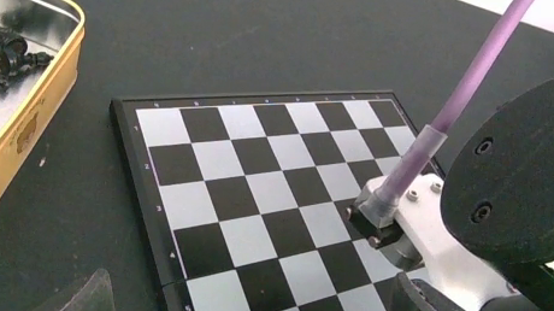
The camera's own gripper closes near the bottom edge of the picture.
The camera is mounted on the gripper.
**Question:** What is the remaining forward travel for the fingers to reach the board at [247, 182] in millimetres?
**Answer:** 217 mm

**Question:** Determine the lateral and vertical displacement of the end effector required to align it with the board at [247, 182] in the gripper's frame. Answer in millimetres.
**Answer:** Left: 6 mm / down: 100 mm

